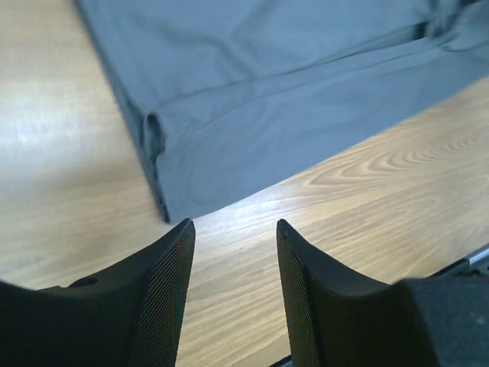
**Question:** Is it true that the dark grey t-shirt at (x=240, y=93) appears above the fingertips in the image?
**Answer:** yes

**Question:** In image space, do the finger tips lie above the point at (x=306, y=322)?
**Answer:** yes

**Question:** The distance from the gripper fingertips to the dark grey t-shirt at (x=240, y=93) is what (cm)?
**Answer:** 15.1 centimeters

